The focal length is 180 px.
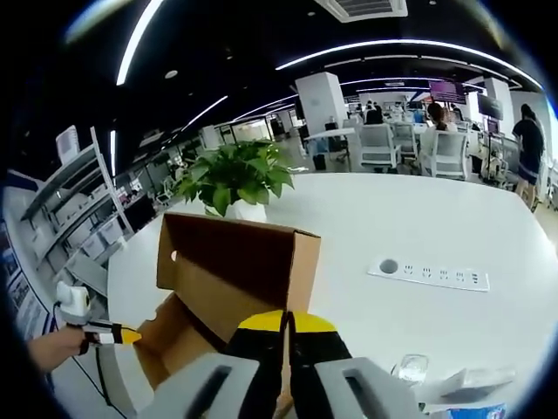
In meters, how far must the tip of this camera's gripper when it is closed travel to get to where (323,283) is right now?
0.25

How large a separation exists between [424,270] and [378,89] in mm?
6874

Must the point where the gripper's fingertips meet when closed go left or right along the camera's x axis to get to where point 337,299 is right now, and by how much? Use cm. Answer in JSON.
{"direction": "right", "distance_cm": 8.3}

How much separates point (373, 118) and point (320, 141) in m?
2.22

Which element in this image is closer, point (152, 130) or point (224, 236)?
point (224, 236)

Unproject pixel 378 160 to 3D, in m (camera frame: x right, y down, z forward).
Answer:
(1.119, -0.790, 1.963)

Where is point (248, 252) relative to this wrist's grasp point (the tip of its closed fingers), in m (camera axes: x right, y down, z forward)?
(-0.054, -0.025, 0.070)

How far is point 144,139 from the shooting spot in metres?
3.98

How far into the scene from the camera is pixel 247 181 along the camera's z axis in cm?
51.4

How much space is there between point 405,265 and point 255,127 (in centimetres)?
629.3

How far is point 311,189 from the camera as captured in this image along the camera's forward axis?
2.671 ft

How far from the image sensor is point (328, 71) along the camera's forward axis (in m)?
3.89

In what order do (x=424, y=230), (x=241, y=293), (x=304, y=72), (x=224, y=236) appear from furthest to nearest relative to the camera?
(x=304, y=72) → (x=424, y=230) → (x=224, y=236) → (x=241, y=293)

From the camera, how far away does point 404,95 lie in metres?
4.10

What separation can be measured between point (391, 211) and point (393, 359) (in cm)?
43.2

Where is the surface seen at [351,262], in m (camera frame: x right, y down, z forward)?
(0.144, 0.084, 0.389)

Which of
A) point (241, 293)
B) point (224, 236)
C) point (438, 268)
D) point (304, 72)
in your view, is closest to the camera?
point (241, 293)

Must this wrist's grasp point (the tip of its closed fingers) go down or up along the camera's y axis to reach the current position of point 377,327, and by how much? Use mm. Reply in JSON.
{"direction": "down", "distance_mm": 114}

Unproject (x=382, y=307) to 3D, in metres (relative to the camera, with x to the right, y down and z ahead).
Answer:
(0.167, 0.146, 0.271)

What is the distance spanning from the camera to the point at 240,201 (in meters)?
0.55

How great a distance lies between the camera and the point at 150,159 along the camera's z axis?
4552 millimetres

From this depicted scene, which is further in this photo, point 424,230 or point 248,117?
point 248,117

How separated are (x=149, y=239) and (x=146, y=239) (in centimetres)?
3.3

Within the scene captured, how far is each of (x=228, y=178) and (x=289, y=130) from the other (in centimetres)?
577.3

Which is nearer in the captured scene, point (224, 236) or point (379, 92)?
point (224, 236)

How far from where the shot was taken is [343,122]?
13.018 feet

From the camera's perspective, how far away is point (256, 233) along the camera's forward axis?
18.8 centimetres
